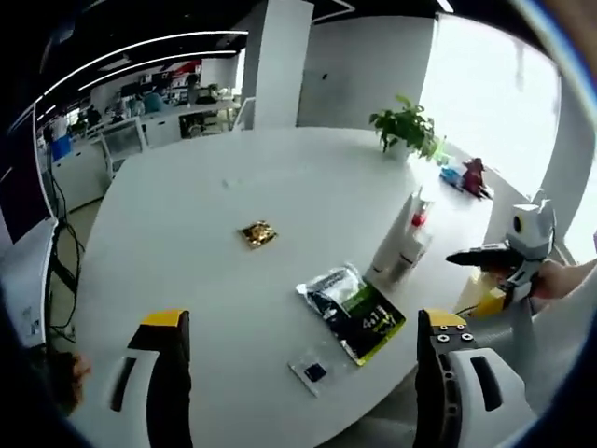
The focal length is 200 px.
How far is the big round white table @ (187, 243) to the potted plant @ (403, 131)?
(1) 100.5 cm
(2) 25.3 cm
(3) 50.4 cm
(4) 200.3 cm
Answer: 1
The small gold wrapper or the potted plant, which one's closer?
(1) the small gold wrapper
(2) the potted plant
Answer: 1
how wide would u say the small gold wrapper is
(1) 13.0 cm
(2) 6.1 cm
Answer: 2
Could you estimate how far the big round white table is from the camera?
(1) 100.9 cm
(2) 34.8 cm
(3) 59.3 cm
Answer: 2
